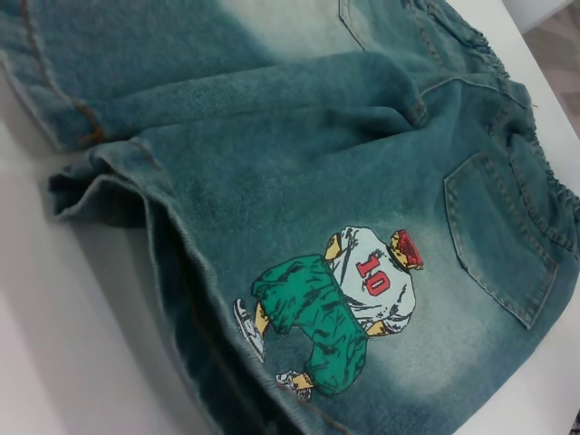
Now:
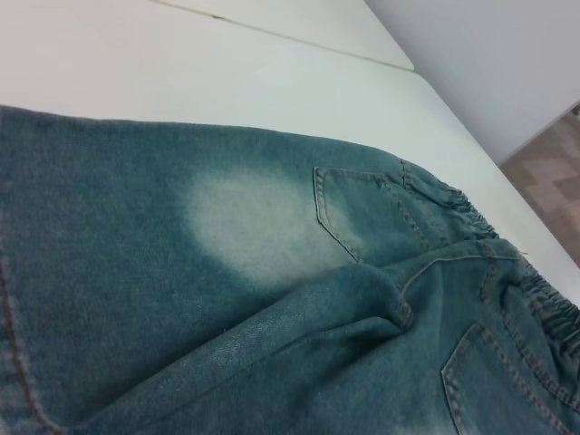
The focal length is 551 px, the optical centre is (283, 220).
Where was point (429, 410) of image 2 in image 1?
[428, 208]
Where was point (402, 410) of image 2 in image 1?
[405, 198]
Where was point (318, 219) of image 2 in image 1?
[340, 15]
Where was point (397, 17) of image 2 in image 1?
out of view
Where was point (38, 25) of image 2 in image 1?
out of view
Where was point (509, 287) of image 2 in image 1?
[515, 134]
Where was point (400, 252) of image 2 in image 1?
[417, 71]
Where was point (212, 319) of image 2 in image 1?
[228, 71]
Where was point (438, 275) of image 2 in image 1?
[457, 90]
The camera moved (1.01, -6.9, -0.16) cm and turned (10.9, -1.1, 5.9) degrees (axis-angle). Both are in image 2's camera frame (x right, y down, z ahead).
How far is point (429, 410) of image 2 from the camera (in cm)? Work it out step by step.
Same point in image 1: (428, 208)
Lens distortion: small
Corrected for the turn = (428, 208) rotated by (-10.9, 1.1, -5.9) degrees = (445, 298)
Parallax in y = 298 - 410 = -112 px
Pixels from centre = 298 - 220 = 78 px
Depth = (focal length × move down - pixels from centre × move ahead) / parallax = (551 × (-6.9) - 78 × (-0.16)) / (-112) = (-3801.9 - (-12.48)) / (-112) = -3789.42 / (-112) = 33.8 cm
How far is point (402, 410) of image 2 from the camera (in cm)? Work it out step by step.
Same point in image 1: (405, 198)
Lens distortion: small
Corrected for the turn = (405, 198) rotated by (-10.9, 1.1, -5.9) degrees = (420, 290)
Parallax in y = 290 - 410 = -120 px
Pixels from centre = 290 - 220 = 70 px
Depth = (focal length × move down - pixels from centre × move ahead) / parallax = (551 × (-6.9) - 70 × (-0.16)) / (-120) = (-3801.9 - (-11.2)) / (-120) = -3790.7 / (-120) = 31.6 cm
